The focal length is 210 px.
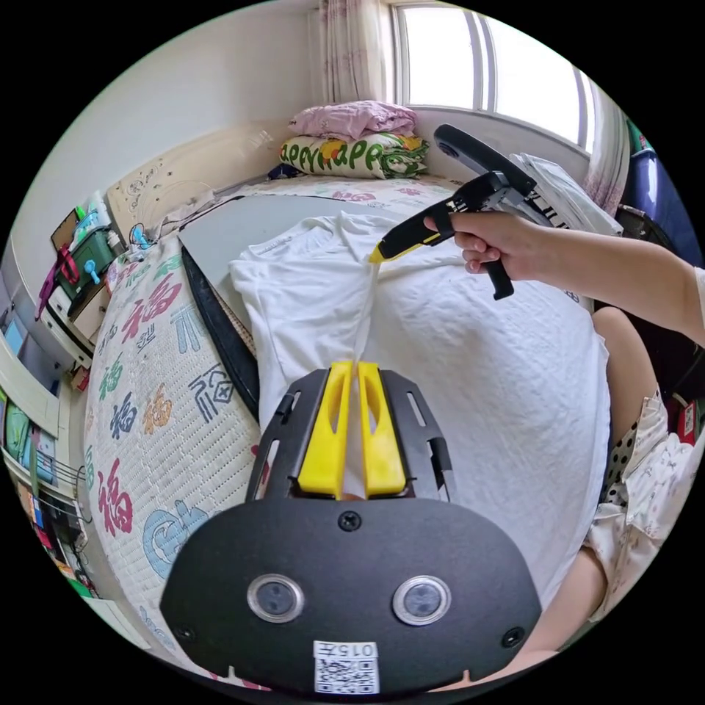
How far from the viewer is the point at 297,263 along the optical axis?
42.6 cm

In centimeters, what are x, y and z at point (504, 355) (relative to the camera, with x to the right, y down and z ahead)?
(22.4, -0.6, 26.2)

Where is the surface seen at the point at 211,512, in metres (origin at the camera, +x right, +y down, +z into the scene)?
(-0.194, 0.206, 0.187)

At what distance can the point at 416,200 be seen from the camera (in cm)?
79.3

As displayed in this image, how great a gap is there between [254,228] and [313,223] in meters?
0.276

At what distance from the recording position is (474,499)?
15.9 centimetres

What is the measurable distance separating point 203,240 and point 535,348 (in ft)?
3.841

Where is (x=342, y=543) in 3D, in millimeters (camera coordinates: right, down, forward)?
(-3, 48, 41)

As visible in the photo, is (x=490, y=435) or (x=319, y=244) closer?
(x=490, y=435)

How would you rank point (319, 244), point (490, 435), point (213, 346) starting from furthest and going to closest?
point (319, 244), point (213, 346), point (490, 435)

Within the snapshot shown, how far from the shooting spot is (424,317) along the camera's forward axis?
29.8 cm

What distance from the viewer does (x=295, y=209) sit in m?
0.699

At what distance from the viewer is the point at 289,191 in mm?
1054

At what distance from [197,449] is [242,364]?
152 mm

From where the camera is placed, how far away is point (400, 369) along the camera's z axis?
0.255 meters

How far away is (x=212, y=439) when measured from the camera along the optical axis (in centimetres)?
24.4

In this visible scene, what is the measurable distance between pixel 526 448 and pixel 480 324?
0.196 metres

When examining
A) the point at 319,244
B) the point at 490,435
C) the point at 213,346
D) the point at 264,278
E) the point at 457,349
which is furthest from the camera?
the point at 319,244

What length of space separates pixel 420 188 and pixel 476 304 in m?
1.276

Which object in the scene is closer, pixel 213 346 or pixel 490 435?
pixel 490 435

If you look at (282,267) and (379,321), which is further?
(282,267)

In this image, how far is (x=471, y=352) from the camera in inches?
10.47

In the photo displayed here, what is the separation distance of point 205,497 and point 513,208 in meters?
1.294
